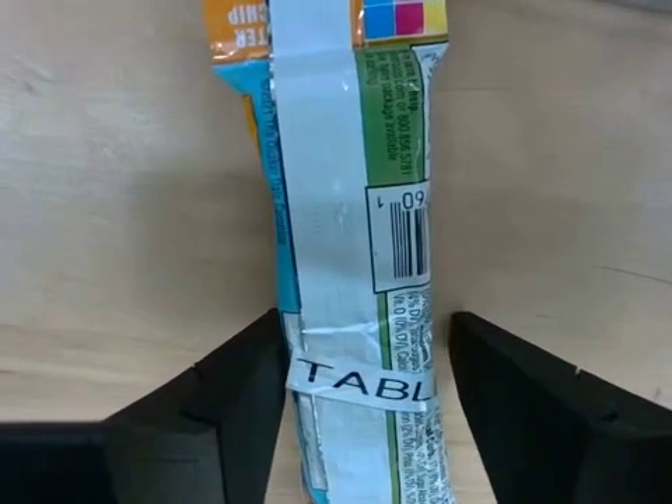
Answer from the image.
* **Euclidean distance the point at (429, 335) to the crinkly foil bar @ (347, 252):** 2.4 cm
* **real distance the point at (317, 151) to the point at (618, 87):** 6.4 cm
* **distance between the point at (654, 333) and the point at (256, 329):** 9.8 cm
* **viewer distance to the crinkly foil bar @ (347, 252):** 8.5 cm
